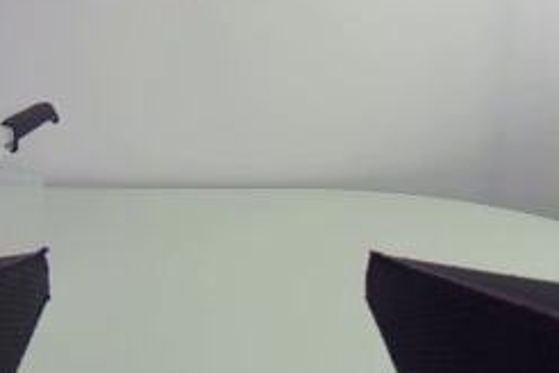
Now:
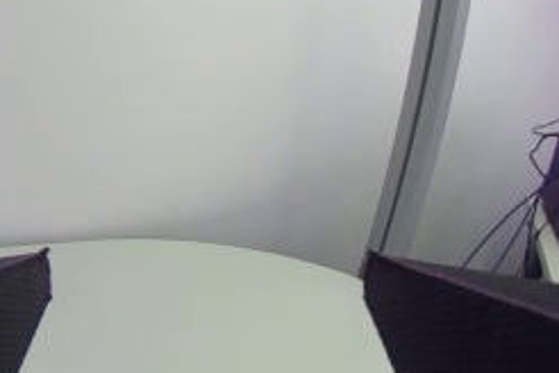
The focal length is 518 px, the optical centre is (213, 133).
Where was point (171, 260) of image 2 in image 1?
[372, 202]
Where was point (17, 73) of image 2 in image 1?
[218, 5]
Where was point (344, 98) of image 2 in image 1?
[540, 51]
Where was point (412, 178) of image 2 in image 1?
out of view
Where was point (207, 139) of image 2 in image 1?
[409, 85]
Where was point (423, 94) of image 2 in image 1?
out of view
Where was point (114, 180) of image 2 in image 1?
[314, 123]
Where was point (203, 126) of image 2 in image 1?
[403, 69]
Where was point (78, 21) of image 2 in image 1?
out of view
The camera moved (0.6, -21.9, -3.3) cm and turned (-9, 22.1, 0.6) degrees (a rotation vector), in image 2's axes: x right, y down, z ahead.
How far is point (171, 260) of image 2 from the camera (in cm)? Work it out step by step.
Same point in image 1: (372, 202)
Lens distortion: too large to triangulate
Depth by eye ≈ 79.5 cm
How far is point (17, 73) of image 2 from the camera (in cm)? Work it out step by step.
Same point in image 1: (218, 5)
Lens distortion: too large to triangulate
Depth by eye ≈ 70.4 cm
